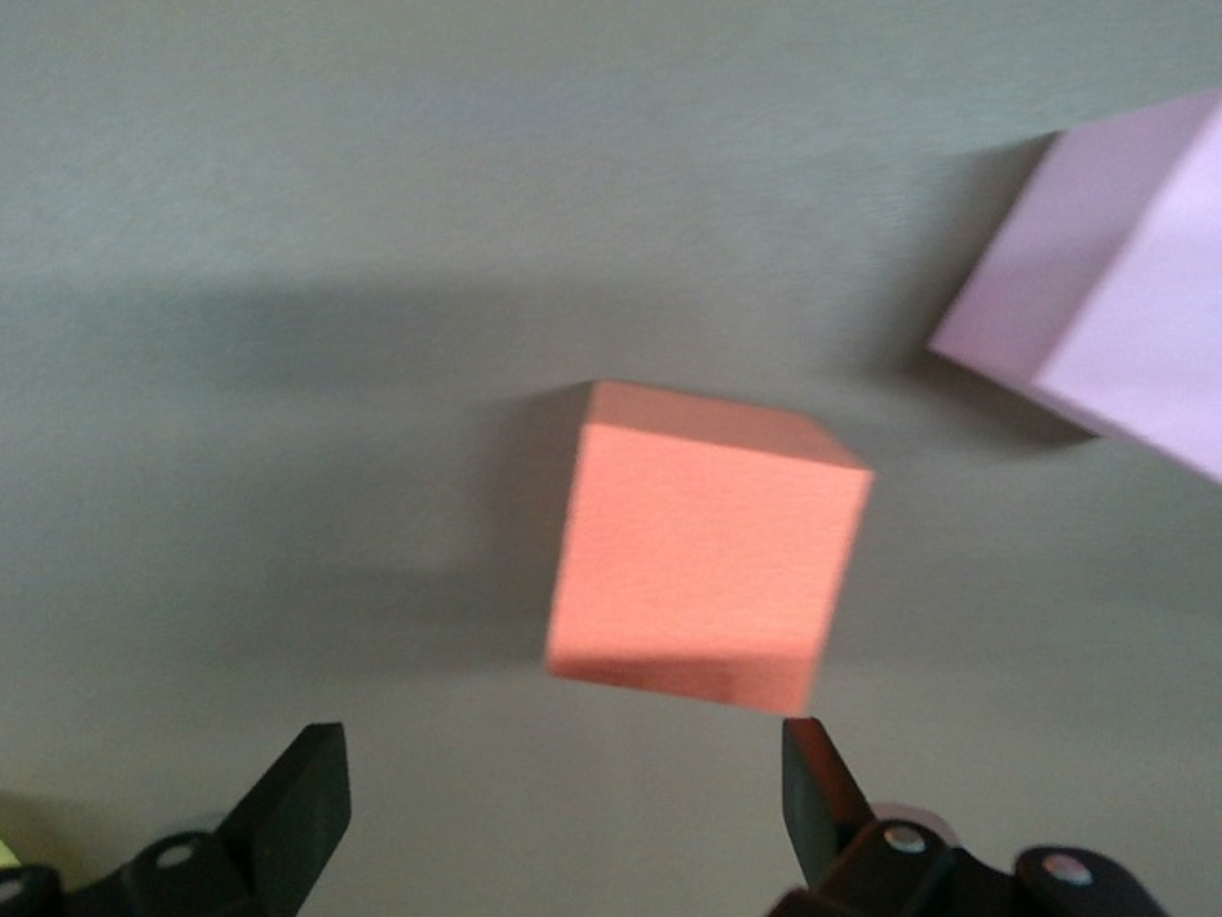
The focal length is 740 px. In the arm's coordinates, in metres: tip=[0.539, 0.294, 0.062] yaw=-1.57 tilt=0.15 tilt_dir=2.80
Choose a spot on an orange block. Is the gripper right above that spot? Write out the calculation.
Orange block: at (715, 511)
Spot straight below the gripper: (589, 599)
Offset right in the picture ≈ 0.031 m
Offset up in the picture ≈ 0.051 m
Picture right, in the arm's axes = (cos(yaw), sin(yaw)) = (cos(-1.57), sin(-1.57)) = (0.001, -1.000)
Picture up, in the arm's axes = (-sin(yaw), cos(yaw)) = (1.000, 0.001)
Move = offset right * picture right + offset up * picture up = 0.031 * (0.001, -1.000) + 0.051 * (1.000, 0.001) = (0.051, -0.031) m
Goal = tip + move = (0.539, 0.294) + (0.051, -0.031) = (0.590, 0.263) m
Distance to move = sqrt(0.051^2 + (-0.031)^2) = 0.060 m
Lined up (within 0.02 m)? 0.060 >= 0.02, so no
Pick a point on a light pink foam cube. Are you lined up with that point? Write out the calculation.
Light pink foam cube: at (1089, 310)
Spot straight below the gripper: (589, 599)
Offset right in the picture ≈ 0.103 m
Offset up in the picture ≈ 0.090 m
Picture right, in the arm's axes = (cos(yaw), sin(yaw)) = (cos(-1.57), sin(-1.57)) = (0.001, -1.000)
Picture up, in the arm's axes = (-sin(yaw), cos(yaw)) = (1.000, 0.001)
Move = offset right * picture right + offset up * picture up = 0.103 * (0.001, -1.000) + 0.090 * (1.000, 0.001) = (0.090, -0.103) m
Goal = tip + move = (0.539, 0.294) + (0.090, -0.103) = (0.629, 0.191) m
Distance to move = sqrt(0.090^2 + (-0.103)^2) = 0.137 m
Lined up (within 0.02 m)? 0.137 >= 0.02, so no
